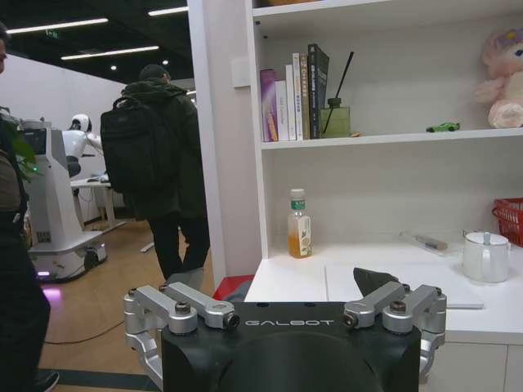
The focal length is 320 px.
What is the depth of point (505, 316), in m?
0.604
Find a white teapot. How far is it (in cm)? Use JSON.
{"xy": [486, 256], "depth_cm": 72.6}
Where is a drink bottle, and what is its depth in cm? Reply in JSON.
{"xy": [298, 225], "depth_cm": 92.7}
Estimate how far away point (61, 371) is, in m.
1.611
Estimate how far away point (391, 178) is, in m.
1.090
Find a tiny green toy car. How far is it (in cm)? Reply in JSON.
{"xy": [442, 127], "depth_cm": 86.3}
